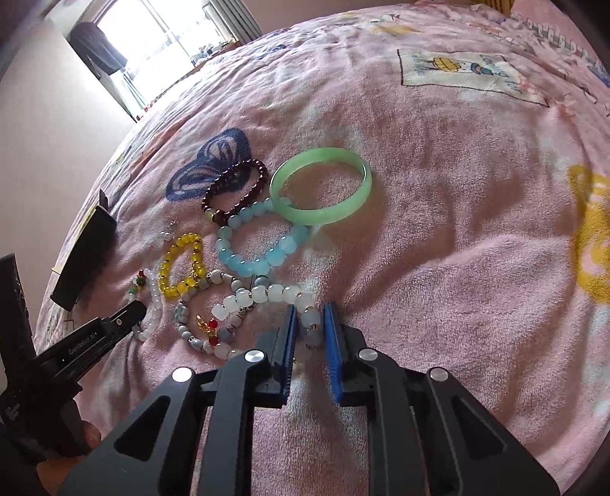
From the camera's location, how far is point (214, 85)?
1.495 feet

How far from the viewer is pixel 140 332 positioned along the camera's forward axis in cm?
15.5

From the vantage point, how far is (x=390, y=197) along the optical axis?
0.139 meters

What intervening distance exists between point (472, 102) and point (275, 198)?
196mm

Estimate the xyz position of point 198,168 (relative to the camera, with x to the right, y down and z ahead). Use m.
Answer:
(-0.124, -0.094, 0.234)

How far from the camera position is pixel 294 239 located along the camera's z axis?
0.497 feet

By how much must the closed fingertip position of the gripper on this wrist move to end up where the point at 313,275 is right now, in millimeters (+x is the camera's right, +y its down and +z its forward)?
(2, -23, 4)

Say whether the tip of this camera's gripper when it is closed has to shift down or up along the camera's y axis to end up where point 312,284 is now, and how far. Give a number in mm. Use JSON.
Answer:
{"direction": "up", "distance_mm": 18}

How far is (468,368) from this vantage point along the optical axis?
0.242ft

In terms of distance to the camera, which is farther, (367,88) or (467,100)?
(367,88)

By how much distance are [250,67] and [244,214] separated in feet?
1.704

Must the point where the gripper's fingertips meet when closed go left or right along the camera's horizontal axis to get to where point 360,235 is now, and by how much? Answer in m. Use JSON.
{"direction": "right", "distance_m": 0.030}

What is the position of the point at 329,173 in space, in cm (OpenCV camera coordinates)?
(1.7, -5.8, 16.7)

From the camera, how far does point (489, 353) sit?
0.238ft

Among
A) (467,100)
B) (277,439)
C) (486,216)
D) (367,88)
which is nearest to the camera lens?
(277,439)

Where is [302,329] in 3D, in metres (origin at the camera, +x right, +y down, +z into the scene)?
(-0.003, 0.040, 0.117)

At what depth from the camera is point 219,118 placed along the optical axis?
0.286 meters

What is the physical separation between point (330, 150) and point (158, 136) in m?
0.461

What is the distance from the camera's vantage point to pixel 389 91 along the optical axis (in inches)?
6.96

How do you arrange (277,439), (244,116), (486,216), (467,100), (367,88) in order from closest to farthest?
(277,439), (486,216), (467,100), (367,88), (244,116)

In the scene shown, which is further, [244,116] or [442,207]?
[244,116]

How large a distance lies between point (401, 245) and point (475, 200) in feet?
0.194

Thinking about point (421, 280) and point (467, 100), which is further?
point (467, 100)

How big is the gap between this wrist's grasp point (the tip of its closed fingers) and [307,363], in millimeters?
29

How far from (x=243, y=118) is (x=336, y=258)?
0.756 feet

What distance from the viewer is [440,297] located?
0.098 metres

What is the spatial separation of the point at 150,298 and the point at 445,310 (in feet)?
0.733
